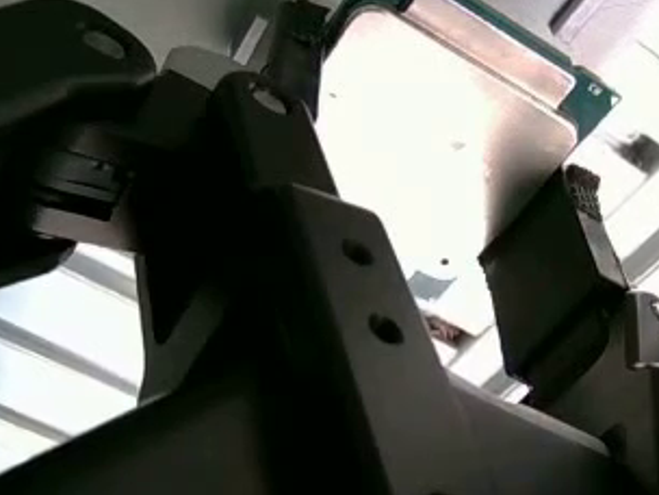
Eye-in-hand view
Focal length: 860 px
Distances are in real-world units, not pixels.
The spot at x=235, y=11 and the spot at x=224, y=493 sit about 0.15 m from each other.
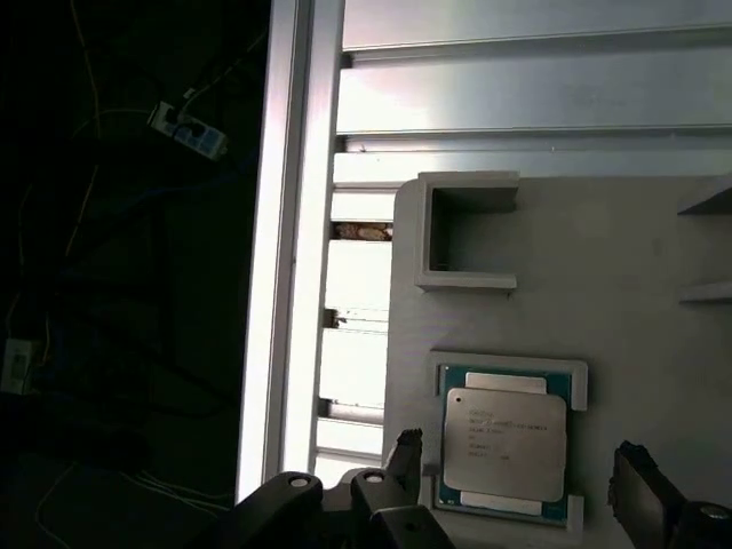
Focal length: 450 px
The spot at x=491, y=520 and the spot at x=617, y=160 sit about 0.15 m from each other.
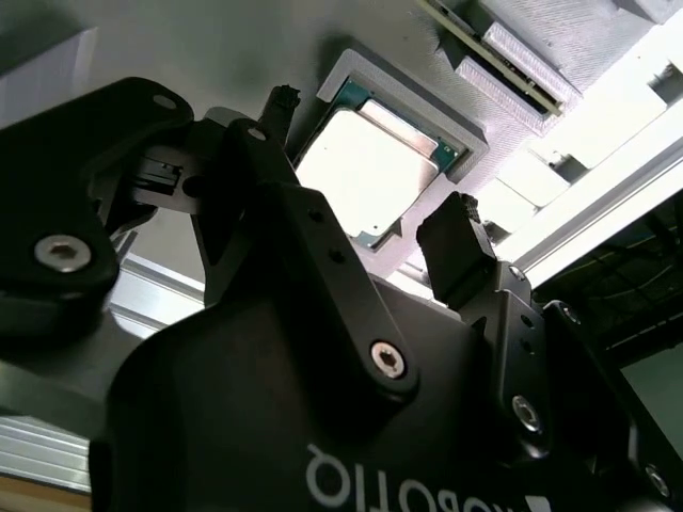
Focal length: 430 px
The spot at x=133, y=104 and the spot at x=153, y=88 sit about 0.01 m from each other.
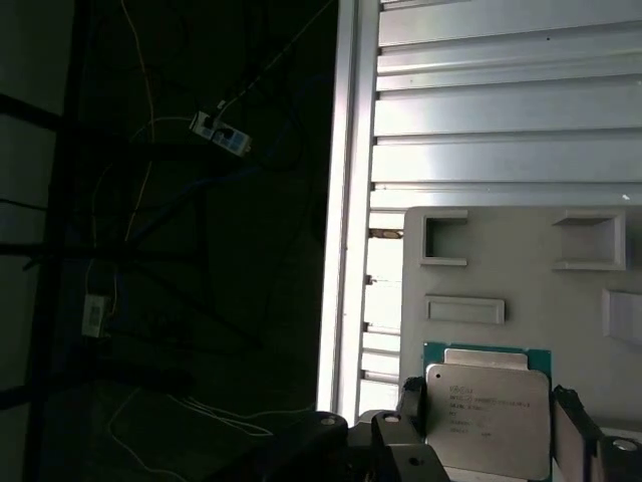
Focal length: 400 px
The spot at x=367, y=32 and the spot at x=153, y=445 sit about 1.40 m from each other.
